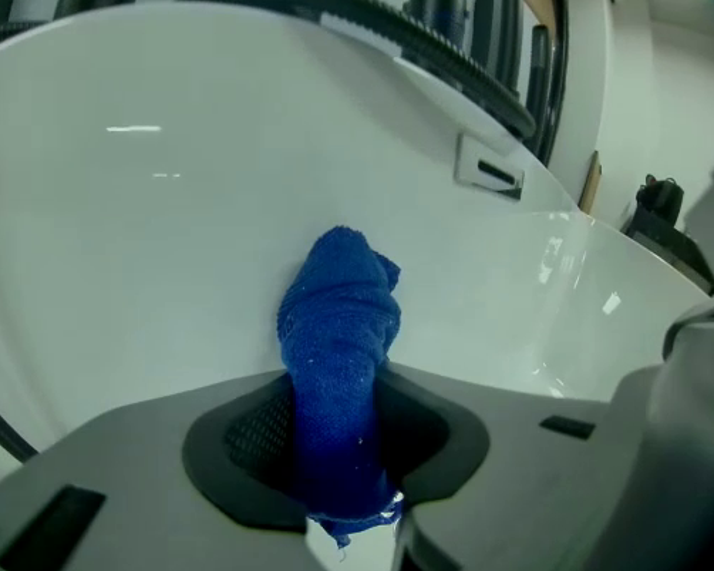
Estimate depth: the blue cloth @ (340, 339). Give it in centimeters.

The depth is 9.0 centimeters.

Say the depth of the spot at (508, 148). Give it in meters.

0.132 meters, roughly.

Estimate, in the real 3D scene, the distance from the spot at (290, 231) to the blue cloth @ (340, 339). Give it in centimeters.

approx 4.9 centimeters

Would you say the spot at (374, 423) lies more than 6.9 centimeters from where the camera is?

yes

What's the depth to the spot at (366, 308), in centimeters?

The depth is 9.8 centimeters.

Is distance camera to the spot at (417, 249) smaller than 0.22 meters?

yes

